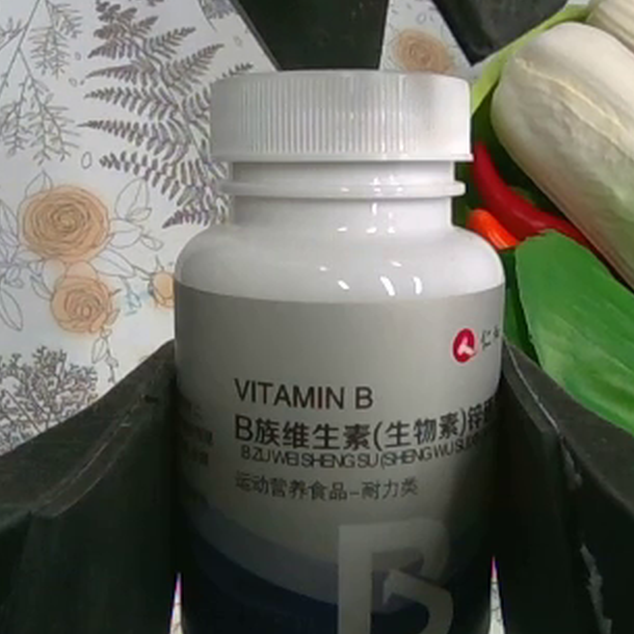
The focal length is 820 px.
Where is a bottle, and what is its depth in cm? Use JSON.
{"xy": [337, 317], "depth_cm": 10.3}
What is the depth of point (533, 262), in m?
0.298
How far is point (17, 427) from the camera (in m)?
0.333
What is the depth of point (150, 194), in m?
0.398
